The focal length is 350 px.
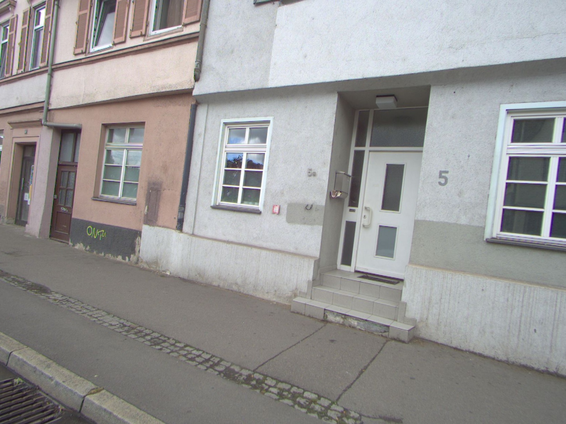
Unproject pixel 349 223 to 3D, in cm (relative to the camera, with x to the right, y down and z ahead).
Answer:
(122, 20, 652)

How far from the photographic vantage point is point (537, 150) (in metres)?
4.51

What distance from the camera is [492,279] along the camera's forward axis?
14.4ft

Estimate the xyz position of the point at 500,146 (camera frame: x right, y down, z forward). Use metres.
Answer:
(2.77, -0.80, 4.65)

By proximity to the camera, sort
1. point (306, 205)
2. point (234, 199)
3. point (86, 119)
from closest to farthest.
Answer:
point (306, 205) < point (234, 199) < point (86, 119)

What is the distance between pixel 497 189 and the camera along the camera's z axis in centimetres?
462

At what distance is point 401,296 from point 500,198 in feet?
5.84

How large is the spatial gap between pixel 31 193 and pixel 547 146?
1241 centimetres

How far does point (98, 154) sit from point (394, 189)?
706 cm

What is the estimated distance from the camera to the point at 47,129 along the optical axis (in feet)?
31.5

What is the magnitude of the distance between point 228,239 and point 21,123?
841cm

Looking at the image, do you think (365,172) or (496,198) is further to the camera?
(365,172)

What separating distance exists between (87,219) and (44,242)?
5.23ft

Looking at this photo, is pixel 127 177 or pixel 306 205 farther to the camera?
pixel 127 177

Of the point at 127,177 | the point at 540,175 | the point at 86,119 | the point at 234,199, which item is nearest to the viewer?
the point at 540,175

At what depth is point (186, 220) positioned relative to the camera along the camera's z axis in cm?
707

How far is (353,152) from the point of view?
6.44 meters

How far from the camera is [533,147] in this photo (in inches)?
178

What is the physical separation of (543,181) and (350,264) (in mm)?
3440

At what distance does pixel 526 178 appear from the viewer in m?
4.51

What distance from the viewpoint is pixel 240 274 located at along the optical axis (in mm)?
6179

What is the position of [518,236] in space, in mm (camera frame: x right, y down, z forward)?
(2945, 299, 4534)

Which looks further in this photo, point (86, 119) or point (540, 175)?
point (86, 119)
